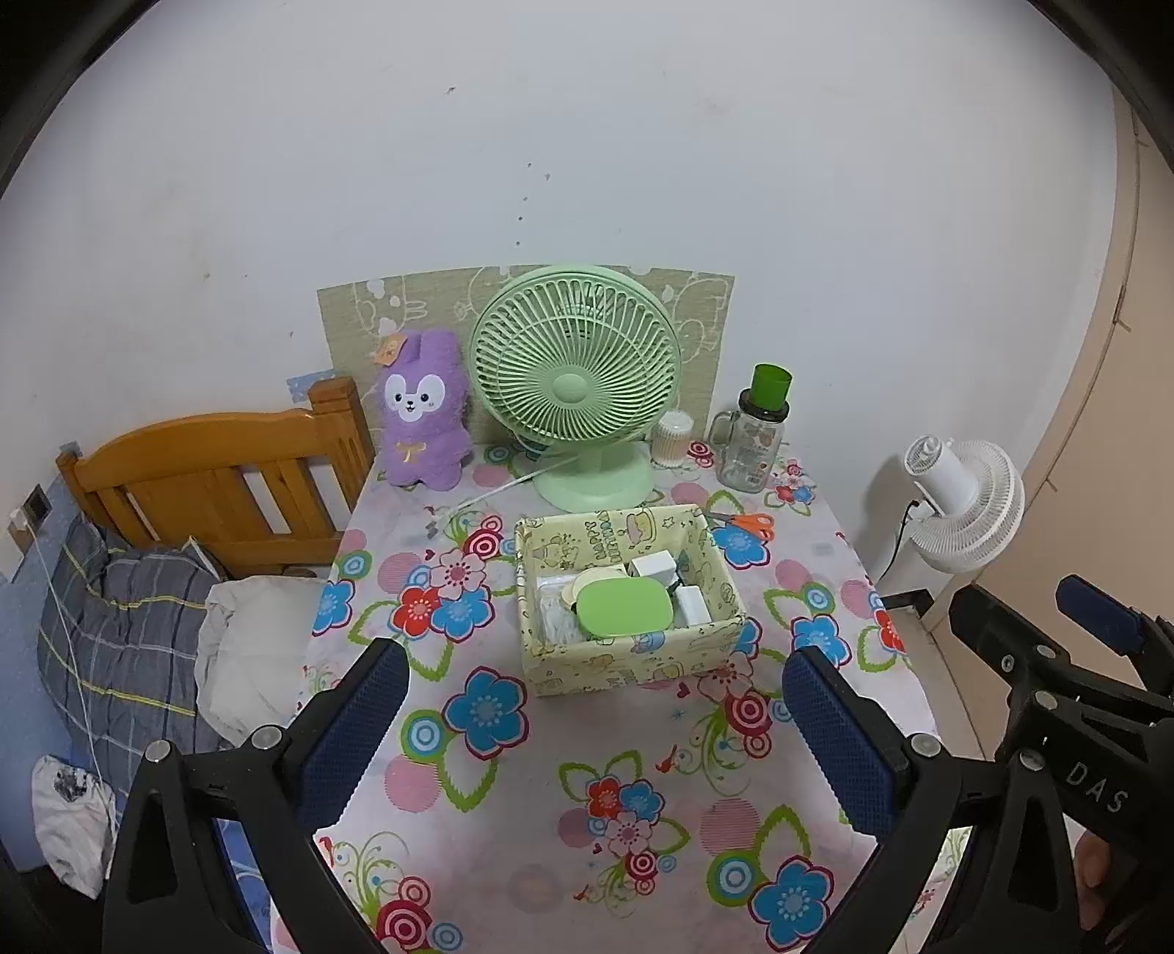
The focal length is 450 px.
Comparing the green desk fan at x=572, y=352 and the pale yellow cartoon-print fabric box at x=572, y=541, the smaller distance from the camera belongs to the green desk fan.
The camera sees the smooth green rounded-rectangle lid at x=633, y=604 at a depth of 16.9 inches.
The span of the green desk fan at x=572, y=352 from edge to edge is 8.4 inches.
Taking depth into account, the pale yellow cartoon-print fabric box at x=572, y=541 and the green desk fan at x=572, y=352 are 7.7 inches apart.
